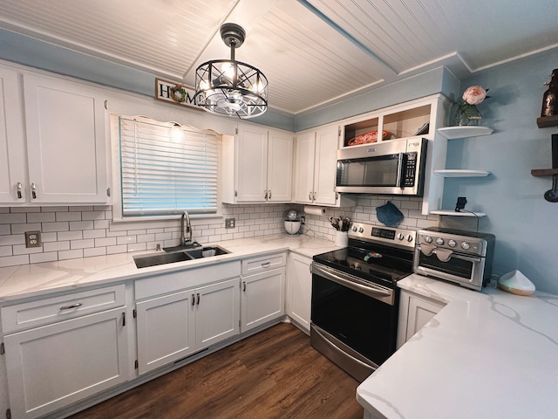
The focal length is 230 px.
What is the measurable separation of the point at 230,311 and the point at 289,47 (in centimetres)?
216

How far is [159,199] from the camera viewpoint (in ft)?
7.41

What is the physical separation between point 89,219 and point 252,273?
4.75ft

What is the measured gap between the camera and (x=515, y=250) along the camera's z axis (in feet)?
5.30

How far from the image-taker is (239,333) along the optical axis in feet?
7.29

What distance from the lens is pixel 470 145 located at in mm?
1789

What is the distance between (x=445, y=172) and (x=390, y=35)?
39.9 inches

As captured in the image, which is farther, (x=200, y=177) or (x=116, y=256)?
(x=200, y=177)

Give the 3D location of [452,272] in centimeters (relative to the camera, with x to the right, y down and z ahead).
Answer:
(118, 43, 156)

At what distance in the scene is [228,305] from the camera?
2121 mm

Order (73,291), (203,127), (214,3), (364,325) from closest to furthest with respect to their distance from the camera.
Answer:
(214,3), (73,291), (364,325), (203,127)

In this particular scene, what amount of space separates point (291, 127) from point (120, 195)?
2021 millimetres

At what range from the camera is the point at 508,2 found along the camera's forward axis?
113 cm

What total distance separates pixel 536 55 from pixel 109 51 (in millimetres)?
2888

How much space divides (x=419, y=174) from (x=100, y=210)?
257 cm

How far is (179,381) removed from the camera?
5.91 ft

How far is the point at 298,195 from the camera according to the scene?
9.27ft

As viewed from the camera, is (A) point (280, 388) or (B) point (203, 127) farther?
(B) point (203, 127)

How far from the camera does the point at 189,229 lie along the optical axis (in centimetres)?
234

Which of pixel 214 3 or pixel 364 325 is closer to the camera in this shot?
pixel 214 3

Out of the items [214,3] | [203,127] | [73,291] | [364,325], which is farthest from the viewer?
[203,127]

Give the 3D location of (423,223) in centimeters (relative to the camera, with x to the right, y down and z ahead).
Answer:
(127, 13, 203)

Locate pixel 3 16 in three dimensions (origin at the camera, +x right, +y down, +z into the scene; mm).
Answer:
(-1568, -1101, 1317)
